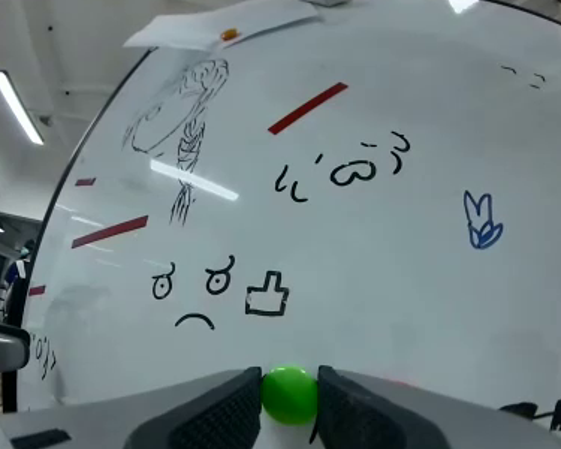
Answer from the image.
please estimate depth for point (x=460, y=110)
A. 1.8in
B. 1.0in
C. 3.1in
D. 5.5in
D
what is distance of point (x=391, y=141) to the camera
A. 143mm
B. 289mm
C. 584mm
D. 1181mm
A
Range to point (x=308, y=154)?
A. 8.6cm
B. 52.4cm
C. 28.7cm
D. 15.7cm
D
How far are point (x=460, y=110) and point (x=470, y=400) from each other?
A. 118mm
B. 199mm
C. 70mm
B
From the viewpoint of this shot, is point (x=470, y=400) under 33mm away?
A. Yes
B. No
B
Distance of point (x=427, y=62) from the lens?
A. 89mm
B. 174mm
B
